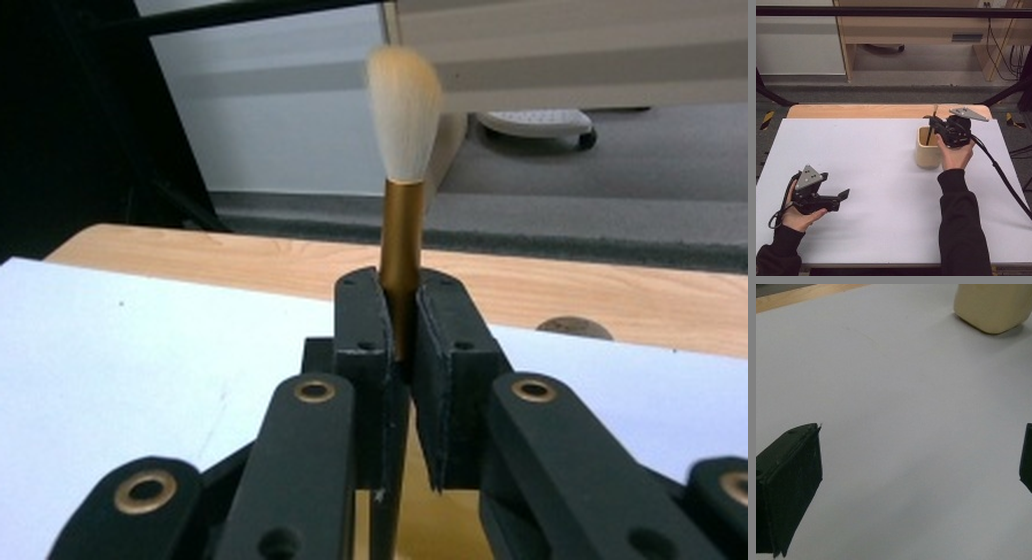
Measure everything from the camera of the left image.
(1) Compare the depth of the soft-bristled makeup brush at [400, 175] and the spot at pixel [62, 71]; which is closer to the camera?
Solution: The soft-bristled makeup brush at [400, 175].
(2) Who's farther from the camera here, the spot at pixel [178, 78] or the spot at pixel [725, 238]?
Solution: The spot at pixel [178, 78].
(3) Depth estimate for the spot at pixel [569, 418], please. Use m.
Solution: About 0.066 metres.
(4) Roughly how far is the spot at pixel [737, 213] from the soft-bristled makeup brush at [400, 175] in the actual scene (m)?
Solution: About 1.539 metres.
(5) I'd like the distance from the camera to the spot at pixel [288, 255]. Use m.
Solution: About 0.459 metres.
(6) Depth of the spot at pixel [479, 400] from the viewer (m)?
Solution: About 0.080 metres.
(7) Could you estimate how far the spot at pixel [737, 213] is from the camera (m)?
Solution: About 1.321 metres.
